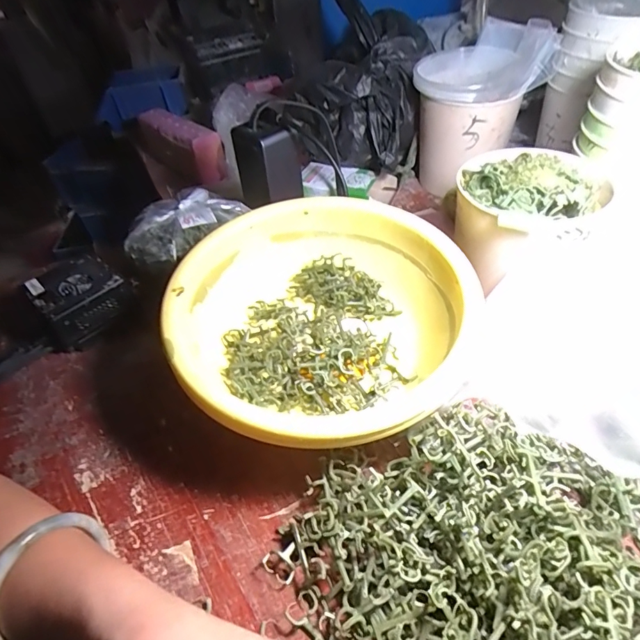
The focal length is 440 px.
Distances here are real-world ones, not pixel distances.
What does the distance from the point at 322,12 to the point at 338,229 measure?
0.455 meters

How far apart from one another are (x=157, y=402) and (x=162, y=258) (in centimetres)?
13.9

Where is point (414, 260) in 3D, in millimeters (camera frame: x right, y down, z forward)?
(84, -52, 386)

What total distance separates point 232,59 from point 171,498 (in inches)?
29.74

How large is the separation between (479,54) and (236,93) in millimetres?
333

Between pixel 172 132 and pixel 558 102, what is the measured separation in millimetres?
525

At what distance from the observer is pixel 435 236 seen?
35.9cm

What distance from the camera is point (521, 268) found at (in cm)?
32.5

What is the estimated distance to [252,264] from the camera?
1.325 feet

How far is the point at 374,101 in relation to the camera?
0.525 m

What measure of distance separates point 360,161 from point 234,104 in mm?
224

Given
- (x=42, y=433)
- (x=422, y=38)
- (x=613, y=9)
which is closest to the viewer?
(x=42, y=433)

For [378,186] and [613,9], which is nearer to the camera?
[613,9]

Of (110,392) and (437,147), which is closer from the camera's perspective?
(110,392)

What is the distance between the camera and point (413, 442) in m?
0.279

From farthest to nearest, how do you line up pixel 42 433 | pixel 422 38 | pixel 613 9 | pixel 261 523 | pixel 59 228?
pixel 59 228
pixel 422 38
pixel 613 9
pixel 42 433
pixel 261 523

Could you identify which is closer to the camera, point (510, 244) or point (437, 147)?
point (510, 244)

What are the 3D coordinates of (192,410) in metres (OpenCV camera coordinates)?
(-0.105, 0.075, 0.360)

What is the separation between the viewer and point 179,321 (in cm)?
32.5

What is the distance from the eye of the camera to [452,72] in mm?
537

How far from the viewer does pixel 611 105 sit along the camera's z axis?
1.105ft

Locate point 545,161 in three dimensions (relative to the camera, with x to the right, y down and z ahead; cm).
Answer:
(17.8, -12.5, 34.5)

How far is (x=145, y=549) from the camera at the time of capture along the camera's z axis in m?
0.291
